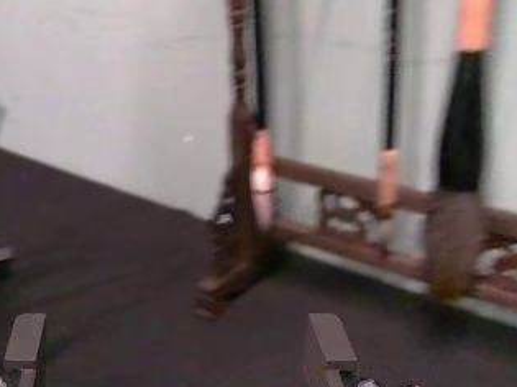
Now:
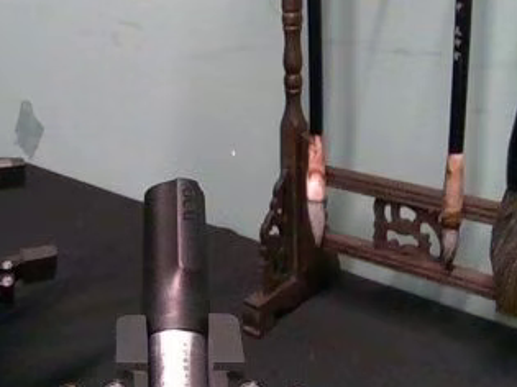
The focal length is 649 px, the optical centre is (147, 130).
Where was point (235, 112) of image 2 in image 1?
[190, 100]
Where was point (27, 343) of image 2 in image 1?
out of view
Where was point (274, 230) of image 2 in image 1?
[225, 218]
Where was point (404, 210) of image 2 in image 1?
[345, 199]
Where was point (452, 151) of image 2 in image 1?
[383, 149]
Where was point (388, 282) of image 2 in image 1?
[334, 263]
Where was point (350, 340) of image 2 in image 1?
[296, 321]
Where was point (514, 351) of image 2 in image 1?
[447, 328]
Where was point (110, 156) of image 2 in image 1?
[72, 141]
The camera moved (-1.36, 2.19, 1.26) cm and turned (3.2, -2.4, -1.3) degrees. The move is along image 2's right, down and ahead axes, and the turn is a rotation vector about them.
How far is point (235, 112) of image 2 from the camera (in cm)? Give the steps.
In image 1: (190, 100)
Lens distortion: small
With the camera's turn undone = (190, 100) rotated by (-3.2, 2.4, 1.3) degrees = (218, 138)
Shift in y = 138 − 112 = 26 px
Pixels from centre = 138 − 130 = 8 px
Depth = (focal length × move down − pixels from centre × move ahead) ÷ shift = (649 × 2.19 − 8 × 1.26) ÷ 26 = (1421.31 − 10.08) ÷ 26 = 1411.23 ÷ 26 = 54.3 cm
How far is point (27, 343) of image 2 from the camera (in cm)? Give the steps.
In image 1: out of view, so can't triangulate
Estimated depth ≈ 44.7 cm
